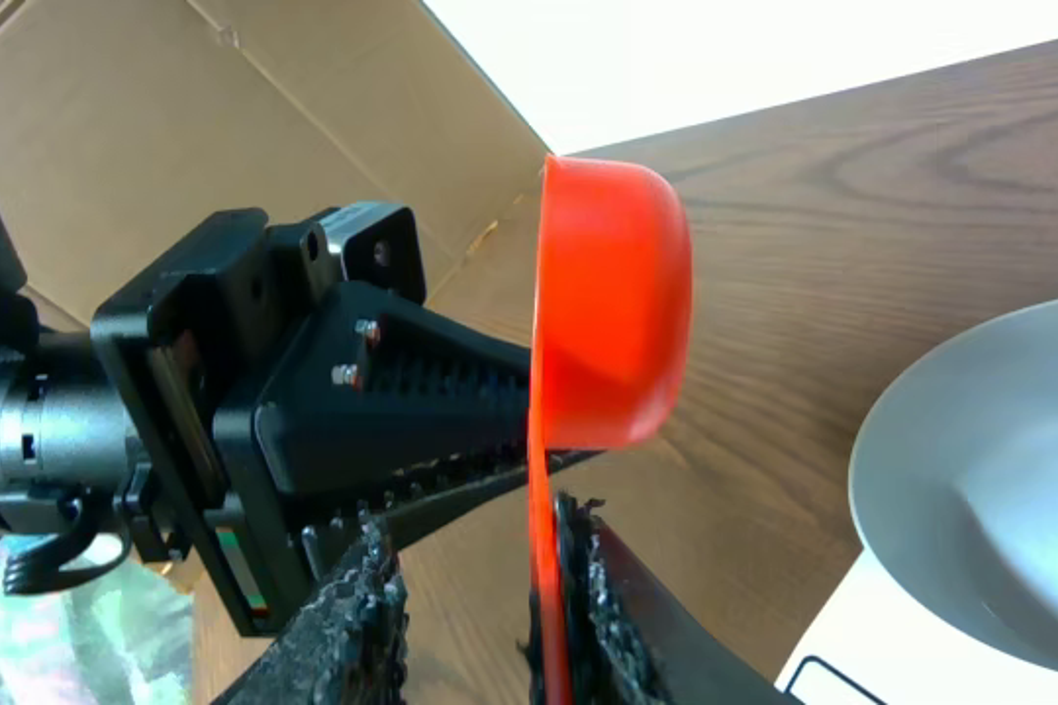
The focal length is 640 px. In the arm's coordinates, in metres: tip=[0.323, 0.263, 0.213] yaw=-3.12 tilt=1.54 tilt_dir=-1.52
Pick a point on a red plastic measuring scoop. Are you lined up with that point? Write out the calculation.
Red plastic measuring scoop: at (616, 251)
Where the gripper would land if lowered straight down: below the picture
Gap right in the picture ≈ 0.046 m
Gap up in the picture ≈ 0.034 m
Picture right, in the arm's axes = (cos(yaw), sin(yaw)) = (cos(-3.12), sin(-3.12)) = (-1.000, -0.022)
Picture up, in the arm's axes = (-sin(yaw), cos(yaw)) = (0.022, -1.000)
Move = gap right * picture right + gap up * picture up = 0.046 * (-1.000, -0.022) + 0.034 * (0.022, -1.000) = (-0.045, -0.035) m
Goal = tip + move = (0.323, 0.263) + (-0.045, -0.035) = (0.278, 0.228) m
Length of the move = sqrt((-0.045)^2 + (-0.035)^2) = 0.057 m
Lined up (within 0.02 m)? 0.057 >= 0.02, so no
